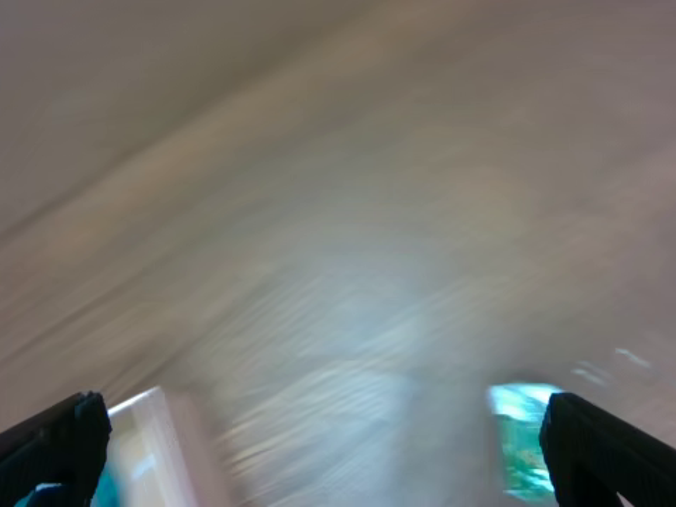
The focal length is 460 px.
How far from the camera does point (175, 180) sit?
0.569 meters

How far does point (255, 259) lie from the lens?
521 millimetres

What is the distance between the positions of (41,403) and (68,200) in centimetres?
25.5

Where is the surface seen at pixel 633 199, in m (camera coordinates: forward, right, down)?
(0.473, 0.299, -0.055)

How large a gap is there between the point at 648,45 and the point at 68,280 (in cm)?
73.2

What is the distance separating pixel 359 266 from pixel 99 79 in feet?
1.140

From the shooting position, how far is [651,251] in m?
0.456

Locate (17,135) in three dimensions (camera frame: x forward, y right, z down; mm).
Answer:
(480, -350, -129)

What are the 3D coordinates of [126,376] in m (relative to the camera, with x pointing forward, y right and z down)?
(0.504, -0.240, 0.139)

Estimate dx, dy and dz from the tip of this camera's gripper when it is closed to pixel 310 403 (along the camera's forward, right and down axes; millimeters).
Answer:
(370, -24, 118)

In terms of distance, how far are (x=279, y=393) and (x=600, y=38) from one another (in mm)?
535

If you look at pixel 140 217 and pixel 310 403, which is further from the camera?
pixel 140 217

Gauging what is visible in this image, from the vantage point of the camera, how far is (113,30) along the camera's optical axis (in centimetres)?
44.5

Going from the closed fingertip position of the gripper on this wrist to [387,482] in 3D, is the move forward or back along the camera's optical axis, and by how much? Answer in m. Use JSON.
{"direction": "forward", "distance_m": 0.338}

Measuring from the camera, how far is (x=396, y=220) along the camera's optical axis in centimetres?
50.7

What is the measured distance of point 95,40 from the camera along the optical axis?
0.443 m

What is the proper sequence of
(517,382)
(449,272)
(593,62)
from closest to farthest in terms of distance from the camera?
1. (517,382)
2. (449,272)
3. (593,62)

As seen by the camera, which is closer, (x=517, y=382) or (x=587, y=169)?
(x=517, y=382)

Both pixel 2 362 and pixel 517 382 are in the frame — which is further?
pixel 2 362

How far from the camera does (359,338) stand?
0.476 metres

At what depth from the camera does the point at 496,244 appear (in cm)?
48.2

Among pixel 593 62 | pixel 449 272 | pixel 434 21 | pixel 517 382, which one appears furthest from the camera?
pixel 434 21

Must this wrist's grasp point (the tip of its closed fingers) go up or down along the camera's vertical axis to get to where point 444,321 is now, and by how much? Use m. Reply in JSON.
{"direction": "down", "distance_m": 0.035}

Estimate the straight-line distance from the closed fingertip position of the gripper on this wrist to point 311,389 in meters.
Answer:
0.389

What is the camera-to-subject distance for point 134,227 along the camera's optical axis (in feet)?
1.833

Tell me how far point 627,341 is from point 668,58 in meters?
0.318

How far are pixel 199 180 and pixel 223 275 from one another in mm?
130
